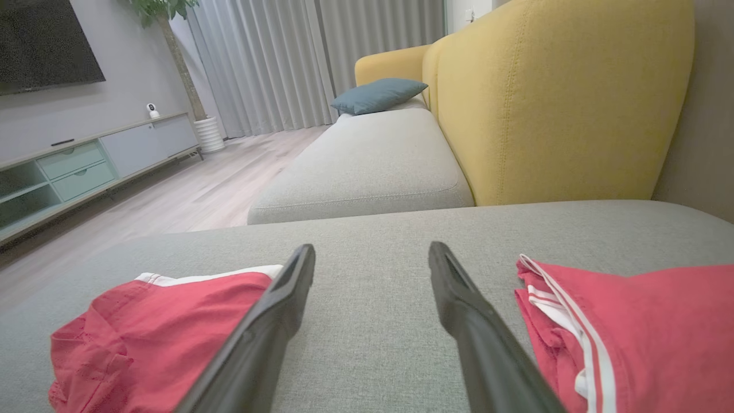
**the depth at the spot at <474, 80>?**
About 61 cm

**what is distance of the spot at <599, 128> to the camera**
About 45 cm

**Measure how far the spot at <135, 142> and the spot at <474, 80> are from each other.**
About 270 cm

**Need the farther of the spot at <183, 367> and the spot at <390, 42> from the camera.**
The spot at <390, 42>

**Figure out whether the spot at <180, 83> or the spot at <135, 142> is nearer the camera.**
The spot at <135, 142>

